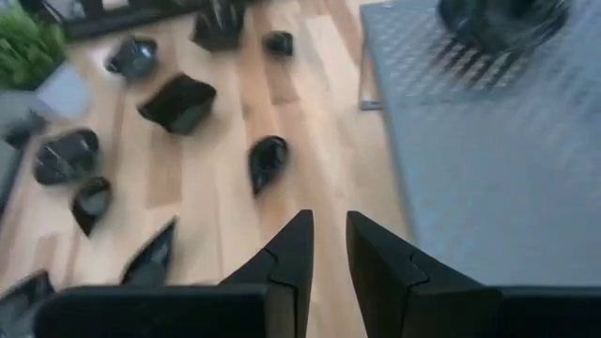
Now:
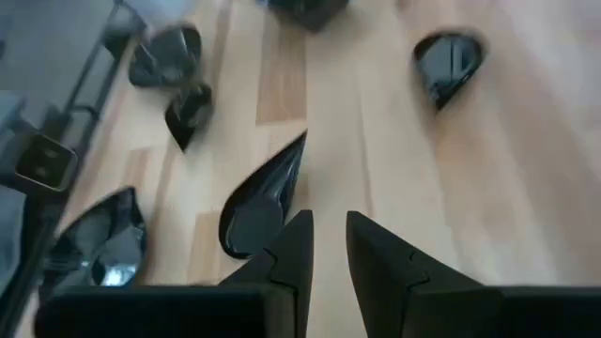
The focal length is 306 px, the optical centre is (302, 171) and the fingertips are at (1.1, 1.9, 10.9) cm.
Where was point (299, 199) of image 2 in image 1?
[175, 261]
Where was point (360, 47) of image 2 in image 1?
[219, 146]
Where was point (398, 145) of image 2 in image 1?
[239, 217]
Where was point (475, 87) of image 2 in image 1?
[284, 176]
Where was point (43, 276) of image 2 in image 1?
out of view
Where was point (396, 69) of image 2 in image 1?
[240, 163]
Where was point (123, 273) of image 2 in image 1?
out of view
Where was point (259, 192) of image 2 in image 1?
[146, 260]
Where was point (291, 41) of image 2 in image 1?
[172, 140]
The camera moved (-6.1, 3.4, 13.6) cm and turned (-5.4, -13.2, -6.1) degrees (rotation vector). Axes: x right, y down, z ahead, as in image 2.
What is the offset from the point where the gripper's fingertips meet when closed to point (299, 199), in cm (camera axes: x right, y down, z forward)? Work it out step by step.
Match in image 1: (175, 261)
Lens distortion: small
Without the rotation = (175, 261) rotated by (5.4, 13.2, 6.1) degrees = (247, 216)
Shift in x = 247 - 299 = -52 px
Pixels from centre = 247 - 302 = -55 px
Depth = (focal length * move right - pixels from centre * move ahead) / shift = (306 * (-6.1) - (-55) * 13.6) / (-52) = (-1866.6 - (-748)) / (-52) = -1118.6 / (-52) = 21.5 cm
Right of the camera = (x - centre x) * depth / focal length = (299 - 302) * 21.5 / 306 = -0.2 cm
Down from the camera = (y - centre y) * depth / focal length = (199 - 171) * 21.5 / 306 = 2.0 cm
From the fingertips = (right, down, depth) - fingertips = (-0.2, 2.0, 21.5) - (1.1, 1.9, 10.9) = (-1.3, 0.1, 10.6) cm
Would the fingertips close on that exact spot? no
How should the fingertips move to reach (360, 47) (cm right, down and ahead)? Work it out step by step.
Match in image 1: (219, 146)
Lens distortion: small
Without the rotation = (219, 146) rotated by (5.4, 13.2, 6.1) degrees = (295, 113)
Shift in y = 113 - 47 = 66 px
Pixels from centre = 113 - 171 = -58 px
Depth = (focal length * move down - pixels from centre * move ahead) / shift = (306 * 3.4 - (-58) * 13.6) / 66 = (1040.4 - (-788.8)) / 66 = 1829.2 / 66 = 27.7 cm
Right of the camera = (x - centre x) * depth / focal length = (360 - 302) * 27.7 / 306 = 5.3 cm
Down from the camera = (y - centre y) * depth / focal length = (47 - 171) * 27.7 / 306 = -11.2 cm
From the fingertips = (right, down, depth) - fingertips = (5.3, -11.2, 27.7) - (1.1, 1.9, 10.9) = (4.2, -13.1, 16.8) cm
Would the fingertips close on that exact spot? no
